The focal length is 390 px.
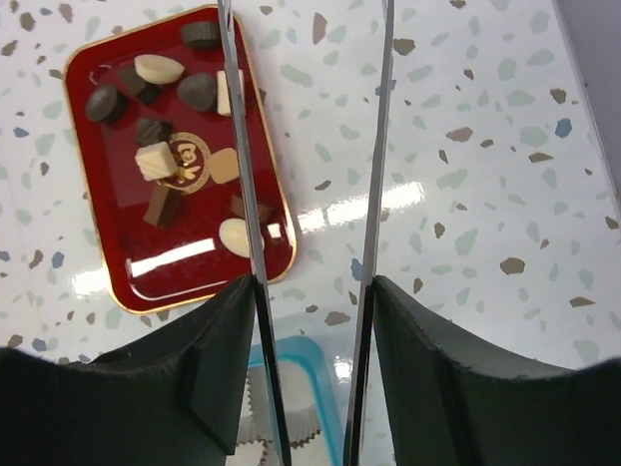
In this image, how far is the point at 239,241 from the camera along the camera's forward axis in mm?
320

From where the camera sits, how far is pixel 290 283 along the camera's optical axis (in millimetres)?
336

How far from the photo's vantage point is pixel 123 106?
1.148 feet

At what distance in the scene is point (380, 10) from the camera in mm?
332

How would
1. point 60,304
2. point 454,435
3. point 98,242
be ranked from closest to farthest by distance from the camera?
point 454,435 → point 98,242 → point 60,304

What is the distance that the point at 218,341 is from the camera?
0.305ft

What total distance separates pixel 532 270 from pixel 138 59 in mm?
365

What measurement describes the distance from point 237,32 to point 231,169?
0.119m

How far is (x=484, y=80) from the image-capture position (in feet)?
1.047

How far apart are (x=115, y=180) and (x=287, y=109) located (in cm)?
16.8

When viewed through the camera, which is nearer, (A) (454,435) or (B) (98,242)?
(A) (454,435)

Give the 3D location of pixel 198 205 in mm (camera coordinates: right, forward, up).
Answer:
(-98, 346, 24)

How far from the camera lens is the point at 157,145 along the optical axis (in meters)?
0.332

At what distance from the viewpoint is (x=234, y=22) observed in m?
0.344

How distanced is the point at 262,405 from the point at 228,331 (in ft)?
0.837

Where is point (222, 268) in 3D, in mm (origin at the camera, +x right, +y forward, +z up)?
(-76, 341, -31)

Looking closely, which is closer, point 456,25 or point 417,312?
point 417,312

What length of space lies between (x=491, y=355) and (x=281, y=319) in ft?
0.903

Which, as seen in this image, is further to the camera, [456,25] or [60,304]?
[60,304]

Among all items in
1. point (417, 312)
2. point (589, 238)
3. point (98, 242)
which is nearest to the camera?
point (417, 312)

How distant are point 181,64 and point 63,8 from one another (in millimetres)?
133

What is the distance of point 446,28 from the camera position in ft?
1.063

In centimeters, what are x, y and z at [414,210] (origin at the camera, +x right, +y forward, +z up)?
(8.6, 32.4, 1.9)
